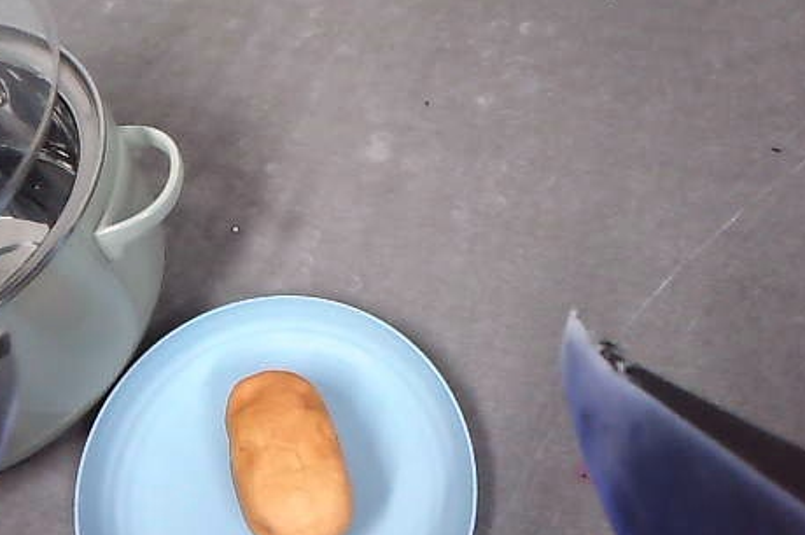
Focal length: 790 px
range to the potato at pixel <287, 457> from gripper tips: 9.9 inches
